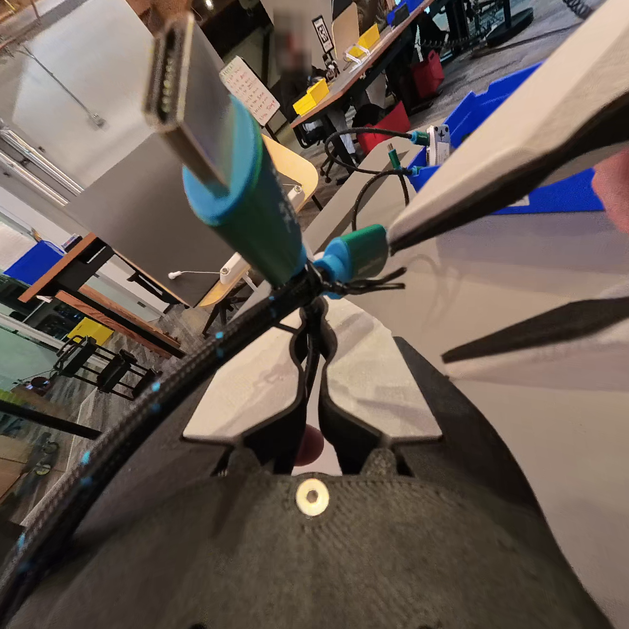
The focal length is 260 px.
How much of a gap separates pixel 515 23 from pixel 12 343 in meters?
6.676

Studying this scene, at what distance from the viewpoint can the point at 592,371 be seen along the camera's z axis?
0.227 meters

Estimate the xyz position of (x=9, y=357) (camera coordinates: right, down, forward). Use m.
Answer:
(-3.982, 0.563, 3.451)

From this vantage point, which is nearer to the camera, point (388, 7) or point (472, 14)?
point (388, 7)

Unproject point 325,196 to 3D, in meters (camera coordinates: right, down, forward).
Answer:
(0.124, -1.300, 2.905)

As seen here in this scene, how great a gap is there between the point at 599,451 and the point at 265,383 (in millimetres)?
272

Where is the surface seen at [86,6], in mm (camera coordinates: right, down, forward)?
(-2705, -3654, 3133)

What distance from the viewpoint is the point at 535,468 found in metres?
0.212

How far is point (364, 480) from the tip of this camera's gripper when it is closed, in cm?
10.1

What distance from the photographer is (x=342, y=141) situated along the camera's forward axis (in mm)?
2430

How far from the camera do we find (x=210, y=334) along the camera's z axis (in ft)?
8.028

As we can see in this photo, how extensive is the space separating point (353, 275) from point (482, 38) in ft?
14.876

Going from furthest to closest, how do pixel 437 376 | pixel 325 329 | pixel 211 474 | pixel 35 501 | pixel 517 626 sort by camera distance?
pixel 35 501 > pixel 325 329 > pixel 437 376 > pixel 211 474 > pixel 517 626

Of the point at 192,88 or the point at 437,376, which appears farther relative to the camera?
the point at 437,376

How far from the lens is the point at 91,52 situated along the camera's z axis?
3.240 metres

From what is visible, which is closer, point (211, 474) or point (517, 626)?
point (517, 626)

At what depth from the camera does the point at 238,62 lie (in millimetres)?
1486

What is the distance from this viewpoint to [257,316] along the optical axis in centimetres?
6.3

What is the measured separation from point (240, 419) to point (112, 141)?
4.947 m

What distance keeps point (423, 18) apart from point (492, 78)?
117.8 cm

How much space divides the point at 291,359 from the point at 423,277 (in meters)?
0.372

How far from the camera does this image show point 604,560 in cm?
17.0

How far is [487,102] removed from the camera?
0.454 meters

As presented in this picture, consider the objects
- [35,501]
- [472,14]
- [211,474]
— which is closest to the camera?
[211,474]

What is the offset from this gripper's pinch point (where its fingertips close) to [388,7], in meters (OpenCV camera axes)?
(0.722, -3.010, 2.450)

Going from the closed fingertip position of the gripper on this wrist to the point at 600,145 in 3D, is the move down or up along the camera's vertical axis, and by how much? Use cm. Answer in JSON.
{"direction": "up", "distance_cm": 1.6}

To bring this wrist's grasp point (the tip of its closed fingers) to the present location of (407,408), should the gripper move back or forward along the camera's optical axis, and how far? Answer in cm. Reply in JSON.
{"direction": "back", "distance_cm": 7.3}
